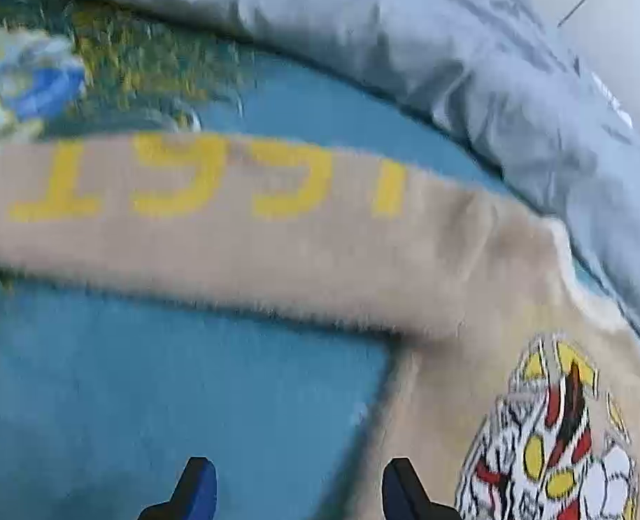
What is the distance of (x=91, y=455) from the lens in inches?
6.63

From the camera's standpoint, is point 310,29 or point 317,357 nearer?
point 317,357

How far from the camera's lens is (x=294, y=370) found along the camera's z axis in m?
0.23

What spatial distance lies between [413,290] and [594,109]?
0.53 metres

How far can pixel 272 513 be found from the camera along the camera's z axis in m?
0.19

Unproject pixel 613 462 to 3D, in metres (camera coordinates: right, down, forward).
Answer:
(0.272, 0.164, 0.295)

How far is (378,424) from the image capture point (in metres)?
0.24

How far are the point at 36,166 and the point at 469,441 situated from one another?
0.33m

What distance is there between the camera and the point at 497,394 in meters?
0.27

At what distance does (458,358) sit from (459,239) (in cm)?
8.4

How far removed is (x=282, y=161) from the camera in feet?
0.90

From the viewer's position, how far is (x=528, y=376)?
0.29 m

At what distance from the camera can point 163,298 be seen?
22.2cm

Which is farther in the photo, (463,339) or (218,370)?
(463,339)

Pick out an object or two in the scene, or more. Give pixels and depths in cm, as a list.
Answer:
- rolled blue-grey floral duvet (368, 10): 40.3 cm
- beige fuzzy sweater (445, 382): 26.0 cm
- teal floral bedspread (74, 424): 17.2 cm

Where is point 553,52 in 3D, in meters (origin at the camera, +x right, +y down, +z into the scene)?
(0.345, -0.333, 0.529)

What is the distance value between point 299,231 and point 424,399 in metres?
0.13

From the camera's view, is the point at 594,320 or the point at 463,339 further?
the point at 594,320
